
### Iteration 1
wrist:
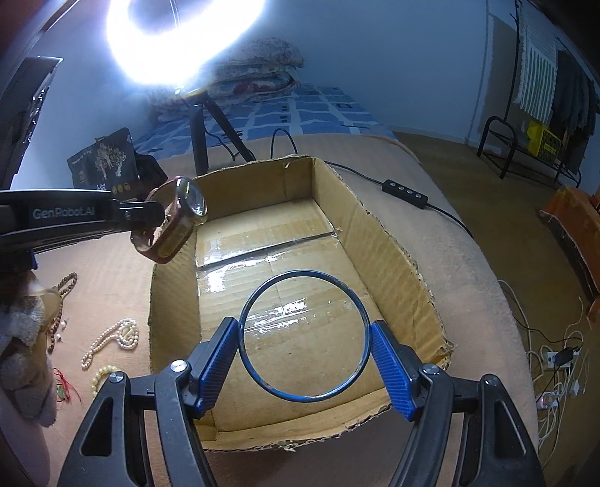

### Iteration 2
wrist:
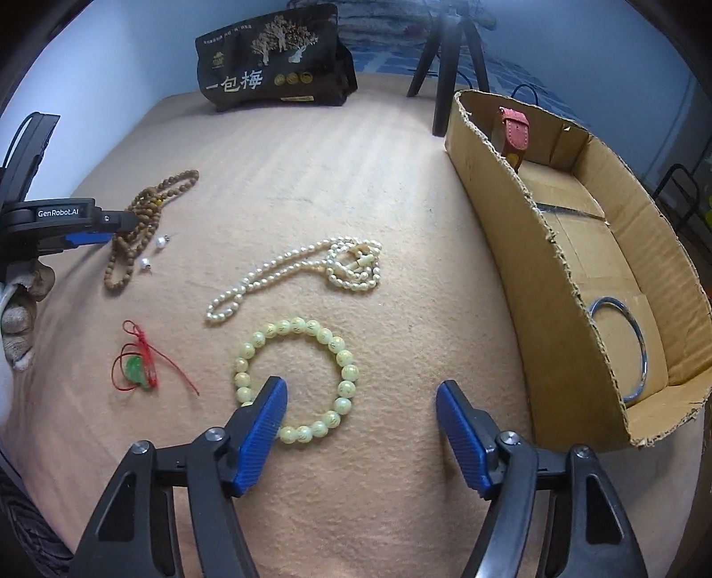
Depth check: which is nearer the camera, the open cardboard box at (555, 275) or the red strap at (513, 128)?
The open cardboard box
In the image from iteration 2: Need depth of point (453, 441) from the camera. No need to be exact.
94 mm
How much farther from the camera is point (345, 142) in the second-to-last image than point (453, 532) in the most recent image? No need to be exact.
347 mm
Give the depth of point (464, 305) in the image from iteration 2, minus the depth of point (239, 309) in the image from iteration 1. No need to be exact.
-49 mm
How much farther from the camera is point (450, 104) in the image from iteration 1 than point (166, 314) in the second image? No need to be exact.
1033 mm
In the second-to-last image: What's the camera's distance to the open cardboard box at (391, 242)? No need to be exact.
165 mm
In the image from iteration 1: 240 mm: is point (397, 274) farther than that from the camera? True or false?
False
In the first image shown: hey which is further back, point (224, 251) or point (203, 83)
Point (203, 83)
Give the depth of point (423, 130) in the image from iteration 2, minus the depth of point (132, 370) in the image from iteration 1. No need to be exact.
80 mm
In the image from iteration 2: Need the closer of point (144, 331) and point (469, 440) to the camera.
Point (469, 440)
